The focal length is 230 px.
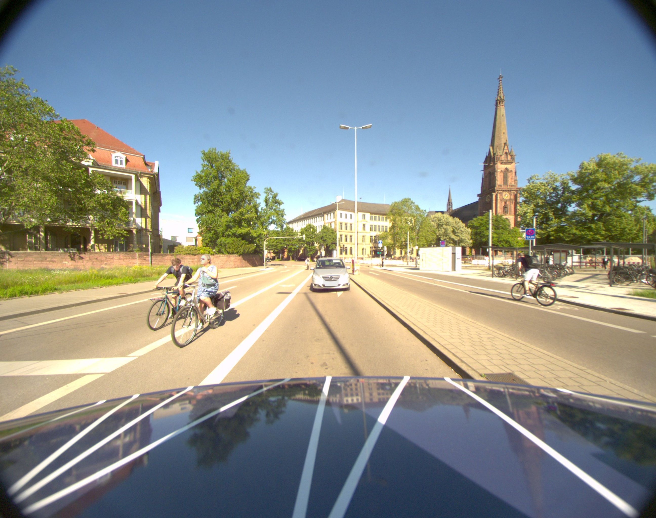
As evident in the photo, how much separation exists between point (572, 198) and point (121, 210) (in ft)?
241

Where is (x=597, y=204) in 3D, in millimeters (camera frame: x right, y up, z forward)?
(49434, 10389, 42413)

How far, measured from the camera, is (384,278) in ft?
59.7

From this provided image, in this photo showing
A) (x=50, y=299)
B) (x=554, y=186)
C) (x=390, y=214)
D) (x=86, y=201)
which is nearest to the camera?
(x=50, y=299)

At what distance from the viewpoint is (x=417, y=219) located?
68669mm

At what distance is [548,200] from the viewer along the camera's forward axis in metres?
53.1

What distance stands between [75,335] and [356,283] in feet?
36.1

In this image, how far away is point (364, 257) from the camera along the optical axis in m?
76.1

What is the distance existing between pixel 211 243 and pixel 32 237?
34.2 m

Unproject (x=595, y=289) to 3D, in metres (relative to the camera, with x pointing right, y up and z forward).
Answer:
(14.97, -1.56, 12.93)

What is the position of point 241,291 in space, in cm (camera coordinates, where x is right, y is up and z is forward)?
(-472, -161, 1244)

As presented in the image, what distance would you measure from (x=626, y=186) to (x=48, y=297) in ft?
225

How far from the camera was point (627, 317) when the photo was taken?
6.26 m

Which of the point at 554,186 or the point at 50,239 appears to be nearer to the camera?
the point at 50,239

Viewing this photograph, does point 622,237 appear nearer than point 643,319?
No

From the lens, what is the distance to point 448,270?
25563 millimetres

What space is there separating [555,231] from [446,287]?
168 ft

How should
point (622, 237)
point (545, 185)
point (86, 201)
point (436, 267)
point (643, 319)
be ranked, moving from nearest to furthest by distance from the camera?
point (643, 319)
point (436, 267)
point (86, 201)
point (622, 237)
point (545, 185)

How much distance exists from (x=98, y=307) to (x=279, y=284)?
8.41 metres

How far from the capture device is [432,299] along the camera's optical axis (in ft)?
29.6

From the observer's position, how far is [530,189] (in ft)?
165

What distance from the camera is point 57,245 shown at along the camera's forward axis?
1248 inches

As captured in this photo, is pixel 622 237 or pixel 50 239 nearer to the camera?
pixel 50 239
